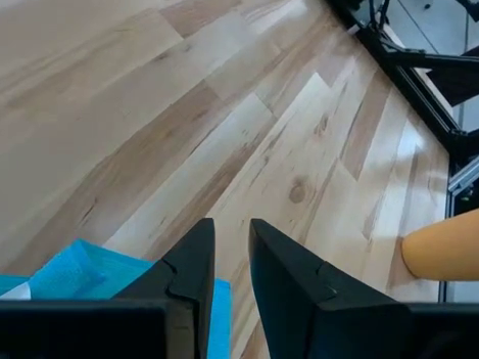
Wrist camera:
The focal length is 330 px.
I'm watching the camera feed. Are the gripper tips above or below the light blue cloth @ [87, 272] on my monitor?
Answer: Above.
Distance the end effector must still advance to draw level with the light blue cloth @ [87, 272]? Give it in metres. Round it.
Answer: 0.06 metres.
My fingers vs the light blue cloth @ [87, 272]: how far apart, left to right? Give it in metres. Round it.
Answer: 0.08 metres left.
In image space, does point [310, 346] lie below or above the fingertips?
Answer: Below.
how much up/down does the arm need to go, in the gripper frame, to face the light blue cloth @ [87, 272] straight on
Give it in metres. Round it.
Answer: 0.06 metres down.
